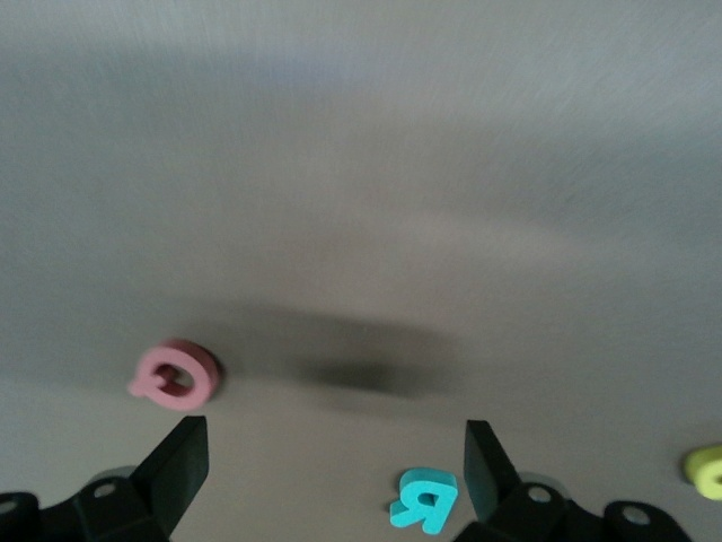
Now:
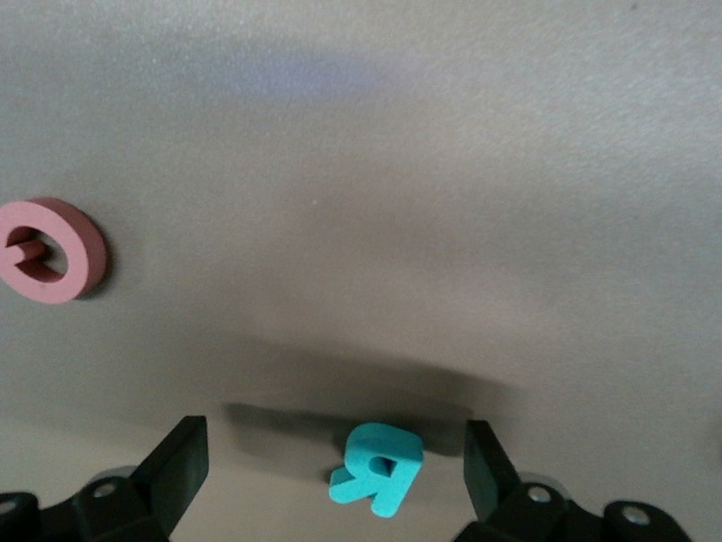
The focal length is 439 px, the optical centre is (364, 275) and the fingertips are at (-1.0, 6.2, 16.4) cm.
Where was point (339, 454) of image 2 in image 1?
[394, 491]
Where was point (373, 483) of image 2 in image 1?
[422, 511]
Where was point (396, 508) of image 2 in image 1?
[441, 527]
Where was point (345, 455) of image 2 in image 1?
[400, 493]
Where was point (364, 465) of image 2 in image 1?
[415, 499]
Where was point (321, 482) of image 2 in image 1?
[383, 511]
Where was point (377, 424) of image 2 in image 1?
[421, 468]
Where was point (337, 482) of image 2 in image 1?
[396, 512]
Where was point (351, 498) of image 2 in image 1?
[407, 523]
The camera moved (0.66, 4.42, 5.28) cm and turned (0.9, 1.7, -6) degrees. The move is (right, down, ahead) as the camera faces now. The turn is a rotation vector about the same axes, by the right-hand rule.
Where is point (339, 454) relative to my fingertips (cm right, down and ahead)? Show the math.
Match in image 1: (394, 491)
Lens distortion: small
With the camera's turn undone = (394, 491) rotated by (-0.9, -1.7, 6) degrees = (358, 501)
Parallax in y = 501 − 454 = 47 px
Pixels from centre = 501 − 275 = 226 px
Depth = (focal length × move down − pixels from centre × move ahead) ÷ parallax = (439 × 4.42 − 226 × 5.28) ÷ 47 = (1940.38 − 1193.28) ÷ 47 = 747.1 ÷ 47 = 15.9 cm
Right of the camera = (x − centre x) × depth ÷ focal length = (339 − 364) × 15.9 ÷ 439 = -0.9 cm
Down from the camera = (y − centre y) × depth ÷ focal length = (454 − 275) × 15.9 ÷ 439 = 6.5 cm
From the fingertips = (right, down, depth) − fingertips = (-0.9, 6.5, 15.9) − (-1.0, 6.2, 16.4) = (0.1, 0.3, -0.5) cm
Between the fingers? yes
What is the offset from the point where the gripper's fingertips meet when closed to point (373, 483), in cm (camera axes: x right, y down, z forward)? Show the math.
Match in image 1: (422, 511)
Lens distortion: small
With the camera's turn undone = (422, 511) rotated by (-0.9, -1.7, 6) degrees = (384, 523)
Parallax in y = 523 − 483 = 40 px
Pixels from centre = 523 − 275 = 248 px
Depth = (focal length × move down − pixels from centre × move ahead) ÷ parallax = (439 × 4.42 − 248 × 5.28) ÷ 40 = (1940.38 − 1309.44) ÷ 40 = 630.94 ÷ 40 = 15.8 cm
Right of the camera = (x − centre x) × depth ÷ focal length = (373 − 364) × 15.8 ÷ 439 = 0.3 cm
Down from the camera = (y − centre y) × depth ÷ focal length = (483 − 275) × 15.8 ÷ 439 = 7.5 cm
From the fingertips = (right, down, depth) − fingertips = (0.3, 7.5, 15.8) − (-1.0, 6.2, 16.4) = (1.3, 1.3, -0.6) cm
Between the fingers? maybe
